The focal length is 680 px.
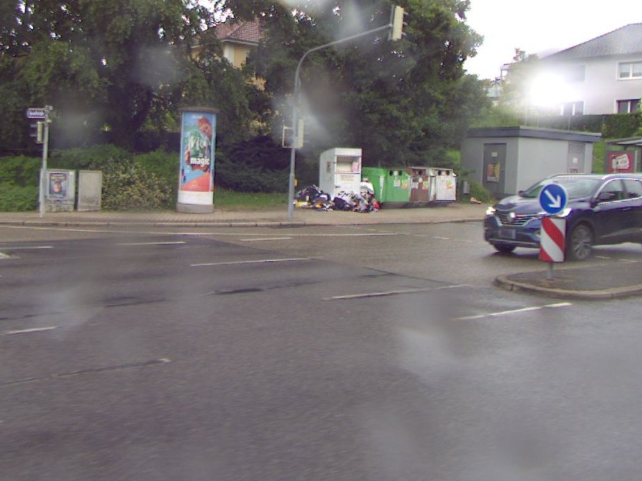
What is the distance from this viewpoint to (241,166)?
30.8m

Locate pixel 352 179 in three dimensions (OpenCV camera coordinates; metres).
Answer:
(1.15, -2.28, 26.55)

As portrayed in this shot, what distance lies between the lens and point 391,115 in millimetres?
29081

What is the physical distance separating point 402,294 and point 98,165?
15.9 m

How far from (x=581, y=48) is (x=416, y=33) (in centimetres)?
3690

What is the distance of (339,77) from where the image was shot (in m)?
34.9

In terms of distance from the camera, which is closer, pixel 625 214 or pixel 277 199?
pixel 625 214

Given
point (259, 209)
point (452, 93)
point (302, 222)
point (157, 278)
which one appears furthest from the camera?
point (452, 93)

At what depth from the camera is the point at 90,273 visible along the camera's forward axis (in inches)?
382

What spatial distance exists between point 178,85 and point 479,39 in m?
13.8

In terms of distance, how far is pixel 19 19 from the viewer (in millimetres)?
26810

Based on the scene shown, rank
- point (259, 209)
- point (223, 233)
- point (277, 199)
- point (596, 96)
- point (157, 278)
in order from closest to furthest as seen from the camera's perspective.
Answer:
1. point (157, 278)
2. point (223, 233)
3. point (259, 209)
4. point (277, 199)
5. point (596, 96)

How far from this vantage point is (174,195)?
23914 millimetres

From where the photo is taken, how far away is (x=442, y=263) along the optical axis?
40.1ft

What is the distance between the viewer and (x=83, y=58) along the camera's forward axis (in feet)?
69.6

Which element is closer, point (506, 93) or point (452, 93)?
point (452, 93)

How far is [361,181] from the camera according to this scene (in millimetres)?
26704

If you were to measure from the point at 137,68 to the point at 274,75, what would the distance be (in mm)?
6925

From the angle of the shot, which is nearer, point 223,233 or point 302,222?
point 223,233

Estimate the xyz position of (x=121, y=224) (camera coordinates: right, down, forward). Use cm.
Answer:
(-539, -38, 1795)

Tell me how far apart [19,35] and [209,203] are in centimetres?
1060

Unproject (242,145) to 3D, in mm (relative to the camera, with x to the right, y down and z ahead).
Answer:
(-3874, -4486, 33225)

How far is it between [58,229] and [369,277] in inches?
354
